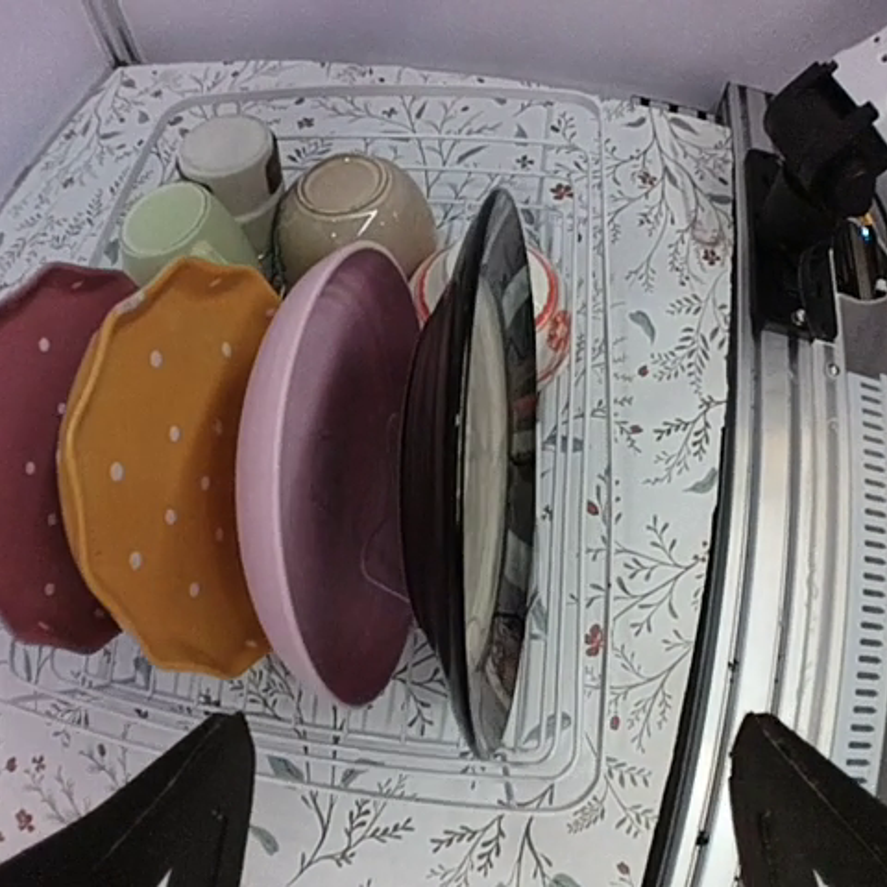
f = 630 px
1. Someone facing the camera is told to glance toward the green cup. With 12 o'clock straight ahead, should they glance nearer 9 o'clock or 3 o'clock?
3 o'clock
2. The green cup never gets reached by a sideways scan starting at the image centre if the scan goes which way, right or left?
right
